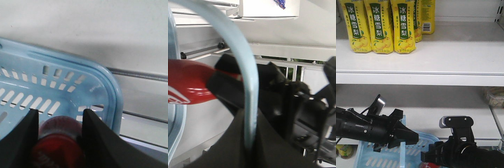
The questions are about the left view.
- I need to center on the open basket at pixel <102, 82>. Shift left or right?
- Easy: right.
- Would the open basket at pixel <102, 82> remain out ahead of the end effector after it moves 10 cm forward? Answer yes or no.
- no
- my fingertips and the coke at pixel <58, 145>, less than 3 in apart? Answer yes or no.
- yes
